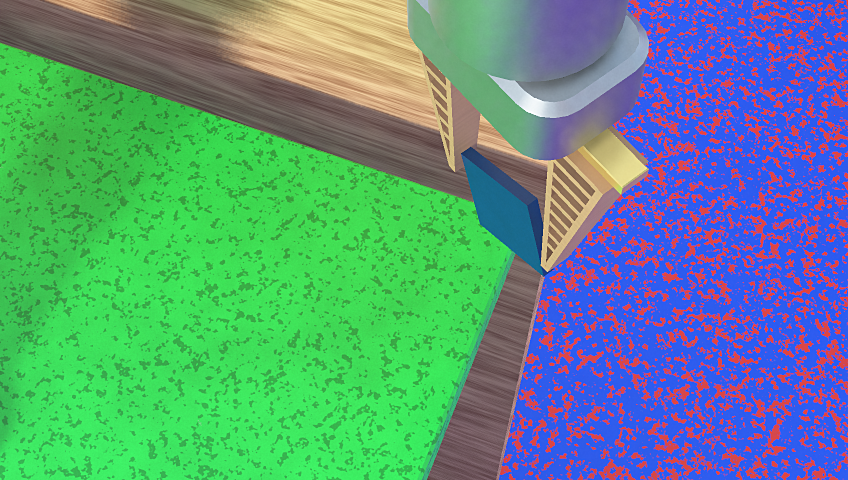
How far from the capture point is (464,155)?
2.176ft

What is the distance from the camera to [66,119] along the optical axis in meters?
0.83

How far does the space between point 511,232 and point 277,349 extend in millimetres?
166

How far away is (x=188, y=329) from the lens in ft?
2.53

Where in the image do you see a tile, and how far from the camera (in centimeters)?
(505, 208), 65.8 centimeters

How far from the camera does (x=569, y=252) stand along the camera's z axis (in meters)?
0.64

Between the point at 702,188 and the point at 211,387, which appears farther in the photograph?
the point at 702,188

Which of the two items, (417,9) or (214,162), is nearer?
(417,9)

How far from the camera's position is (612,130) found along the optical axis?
0.55 meters

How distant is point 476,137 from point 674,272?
2.861 ft

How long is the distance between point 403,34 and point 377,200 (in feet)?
0.31

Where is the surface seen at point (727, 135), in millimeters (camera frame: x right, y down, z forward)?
(334, -115, 1584)

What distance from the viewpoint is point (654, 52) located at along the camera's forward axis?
1.64 metres

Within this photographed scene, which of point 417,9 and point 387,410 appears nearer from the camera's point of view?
point 417,9

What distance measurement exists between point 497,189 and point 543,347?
815mm

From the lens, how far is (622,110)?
536 mm

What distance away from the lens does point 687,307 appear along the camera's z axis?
1479 mm

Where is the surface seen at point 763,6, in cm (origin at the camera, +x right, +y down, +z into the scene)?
(39.5, -27.1, 167.3)
